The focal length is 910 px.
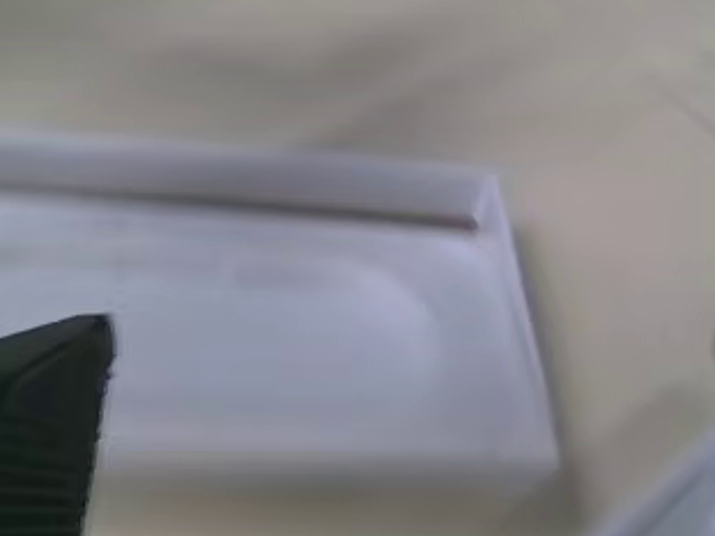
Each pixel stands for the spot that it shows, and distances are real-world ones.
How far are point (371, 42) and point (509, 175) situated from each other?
0.077 metres

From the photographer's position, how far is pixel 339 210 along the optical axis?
9.92 inches

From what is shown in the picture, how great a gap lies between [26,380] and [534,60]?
265mm

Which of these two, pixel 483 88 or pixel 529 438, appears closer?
pixel 529 438

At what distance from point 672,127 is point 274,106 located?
12.8 centimetres

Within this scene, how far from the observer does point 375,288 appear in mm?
231

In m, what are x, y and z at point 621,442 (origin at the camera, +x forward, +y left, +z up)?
(0.205, -0.059, -0.039)

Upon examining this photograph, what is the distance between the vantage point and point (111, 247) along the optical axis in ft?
0.767

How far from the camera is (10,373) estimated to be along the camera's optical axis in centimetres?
7.6

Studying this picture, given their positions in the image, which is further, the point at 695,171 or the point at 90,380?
the point at 695,171

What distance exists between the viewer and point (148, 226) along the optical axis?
0.789ft

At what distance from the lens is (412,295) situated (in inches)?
9.11

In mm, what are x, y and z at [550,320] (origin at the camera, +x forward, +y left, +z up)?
(230, -49, -13)

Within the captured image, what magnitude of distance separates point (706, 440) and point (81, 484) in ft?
0.515

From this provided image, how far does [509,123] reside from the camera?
286mm

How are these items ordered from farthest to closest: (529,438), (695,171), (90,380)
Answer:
(695,171)
(529,438)
(90,380)

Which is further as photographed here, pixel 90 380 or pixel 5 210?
pixel 5 210

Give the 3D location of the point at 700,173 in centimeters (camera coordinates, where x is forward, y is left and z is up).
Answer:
(27.9, -10.4, 2.9)

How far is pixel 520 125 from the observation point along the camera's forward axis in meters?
0.287

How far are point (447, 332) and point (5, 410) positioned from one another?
0.524 ft

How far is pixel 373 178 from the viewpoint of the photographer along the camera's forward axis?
0.255 metres

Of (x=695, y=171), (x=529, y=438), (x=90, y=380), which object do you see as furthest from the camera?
(x=695, y=171)

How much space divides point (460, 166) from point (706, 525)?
12.1 centimetres
